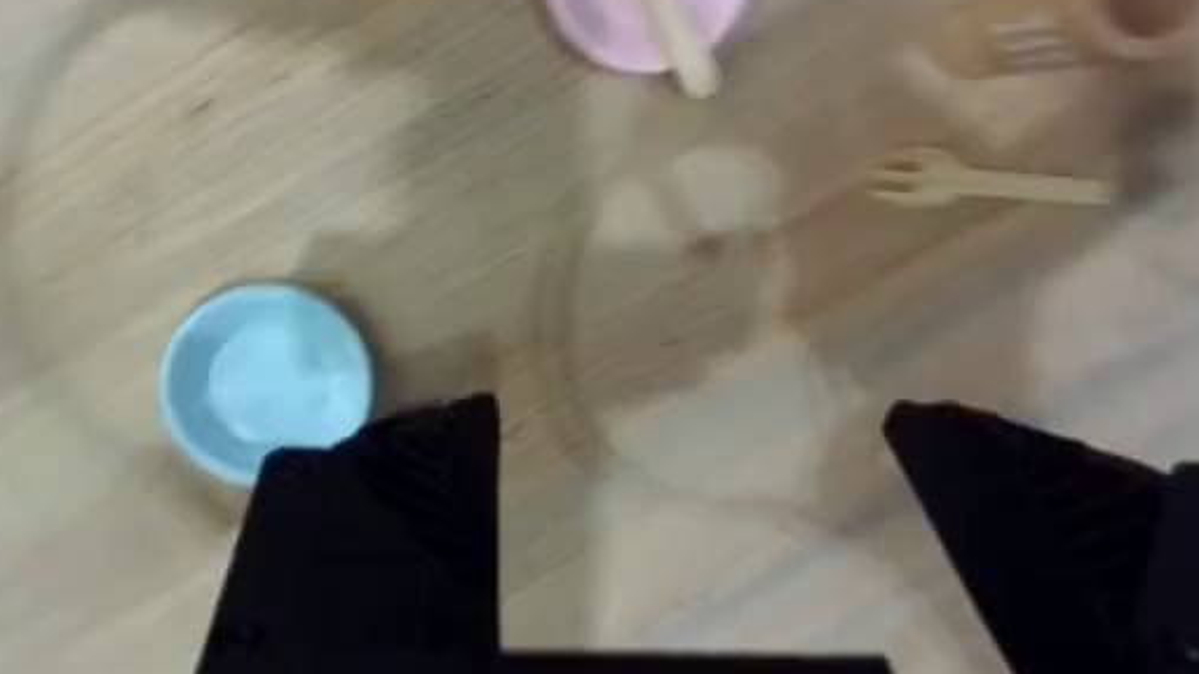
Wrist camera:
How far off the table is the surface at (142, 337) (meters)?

Approx. 0.000 m

